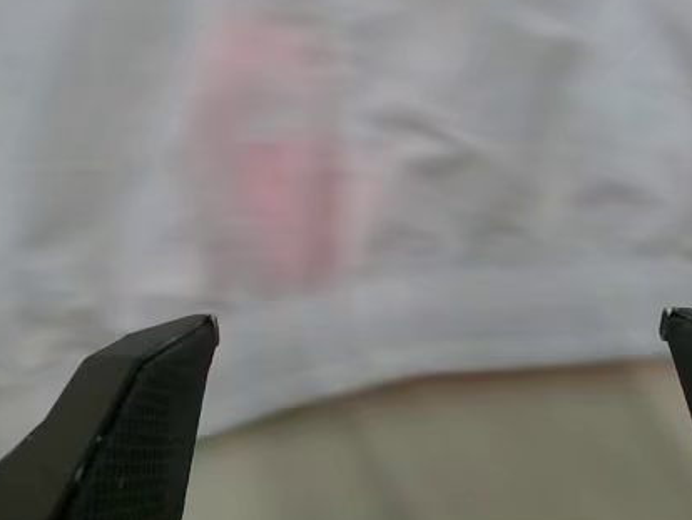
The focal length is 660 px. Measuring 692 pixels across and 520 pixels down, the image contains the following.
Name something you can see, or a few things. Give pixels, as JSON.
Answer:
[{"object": "faint pink stain", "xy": [274, 173]}]

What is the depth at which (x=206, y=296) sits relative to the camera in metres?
0.169

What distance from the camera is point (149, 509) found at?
7.3cm

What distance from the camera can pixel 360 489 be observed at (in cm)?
16.4

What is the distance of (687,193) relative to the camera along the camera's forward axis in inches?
6.37

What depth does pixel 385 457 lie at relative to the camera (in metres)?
0.166

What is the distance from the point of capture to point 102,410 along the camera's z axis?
0.068m

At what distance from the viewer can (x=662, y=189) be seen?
162mm
